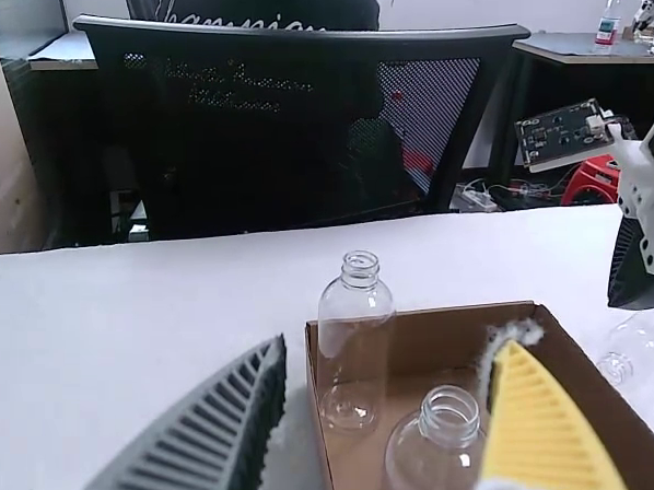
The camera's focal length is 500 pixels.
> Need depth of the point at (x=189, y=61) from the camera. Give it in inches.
The point at (x=189, y=61) sits 21.9 inches from the camera.
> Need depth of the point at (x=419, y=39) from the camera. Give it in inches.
The point at (x=419, y=39) sits 22.5 inches from the camera.
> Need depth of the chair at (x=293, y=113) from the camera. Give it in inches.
The chair at (x=293, y=113) sits 24.0 inches from the camera.
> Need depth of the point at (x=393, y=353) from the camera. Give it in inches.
The point at (x=393, y=353) sits 14.5 inches from the camera.
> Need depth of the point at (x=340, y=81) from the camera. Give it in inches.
The point at (x=340, y=81) sits 23.4 inches from the camera.
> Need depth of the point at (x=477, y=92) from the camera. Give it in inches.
The point at (x=477, y=92) sits 24.7 inches from the camera.
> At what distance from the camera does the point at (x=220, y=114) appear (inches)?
The z-distance from the camera to the point at (x=220, y=114) is 23.4 inches.
